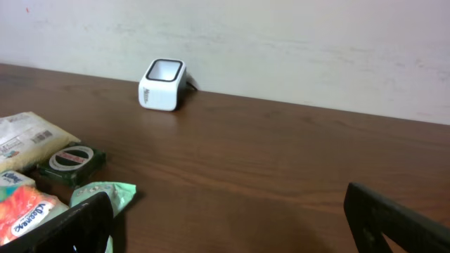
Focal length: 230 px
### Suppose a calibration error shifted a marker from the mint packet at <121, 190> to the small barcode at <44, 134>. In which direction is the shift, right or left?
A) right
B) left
B)

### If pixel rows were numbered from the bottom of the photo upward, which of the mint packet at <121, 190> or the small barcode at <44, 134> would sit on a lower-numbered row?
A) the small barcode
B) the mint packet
B)

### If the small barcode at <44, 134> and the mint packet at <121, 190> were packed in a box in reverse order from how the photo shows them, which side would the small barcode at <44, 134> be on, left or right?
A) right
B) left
A)

